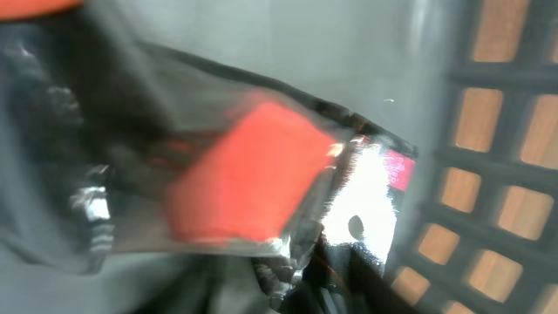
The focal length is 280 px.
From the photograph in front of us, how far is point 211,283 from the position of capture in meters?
0.082

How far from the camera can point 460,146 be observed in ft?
0.418

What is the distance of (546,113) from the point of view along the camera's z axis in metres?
0.102

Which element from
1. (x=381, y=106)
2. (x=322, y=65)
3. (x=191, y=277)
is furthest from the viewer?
(x=381, y=106)

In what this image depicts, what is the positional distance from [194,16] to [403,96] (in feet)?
0.306

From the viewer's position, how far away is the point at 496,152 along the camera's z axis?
0.116m

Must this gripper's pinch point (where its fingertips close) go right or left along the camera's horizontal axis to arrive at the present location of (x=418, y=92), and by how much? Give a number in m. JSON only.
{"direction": "right", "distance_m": 0.064}

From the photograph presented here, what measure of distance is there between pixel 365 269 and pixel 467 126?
0.090m

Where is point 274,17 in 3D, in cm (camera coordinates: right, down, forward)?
(-0.2, -4.2, 8.5)

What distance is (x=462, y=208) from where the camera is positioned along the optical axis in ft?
0.416

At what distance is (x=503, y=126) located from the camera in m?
0.114

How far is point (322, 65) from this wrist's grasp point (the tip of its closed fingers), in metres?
0.068

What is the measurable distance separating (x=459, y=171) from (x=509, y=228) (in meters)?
0.029

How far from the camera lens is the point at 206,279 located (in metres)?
0.077

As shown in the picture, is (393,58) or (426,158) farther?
(426,158)

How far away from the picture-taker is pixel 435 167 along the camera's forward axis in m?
0.135

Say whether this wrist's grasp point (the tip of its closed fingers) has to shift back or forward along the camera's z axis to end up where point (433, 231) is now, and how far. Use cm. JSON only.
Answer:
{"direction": "forward", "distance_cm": 3.9}

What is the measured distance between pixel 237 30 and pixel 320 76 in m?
0.033

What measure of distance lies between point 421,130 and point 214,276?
111 mm

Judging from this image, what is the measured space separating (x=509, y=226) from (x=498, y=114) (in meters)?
0.045

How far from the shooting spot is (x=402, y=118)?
0.129 m

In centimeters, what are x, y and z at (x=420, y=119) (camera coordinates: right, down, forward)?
(6.6, -1.8, 13.2)

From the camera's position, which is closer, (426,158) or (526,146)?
(526,146)

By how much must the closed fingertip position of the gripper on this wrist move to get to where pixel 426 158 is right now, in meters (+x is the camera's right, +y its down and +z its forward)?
(0.073, -0.033, 0.042)

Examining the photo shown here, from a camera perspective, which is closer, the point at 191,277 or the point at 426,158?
the point at 191,277

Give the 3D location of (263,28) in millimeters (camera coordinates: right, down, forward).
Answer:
(-5, -38, 84)

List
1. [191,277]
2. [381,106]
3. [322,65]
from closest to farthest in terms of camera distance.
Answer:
[191,277] < [322,65] < [381,106]
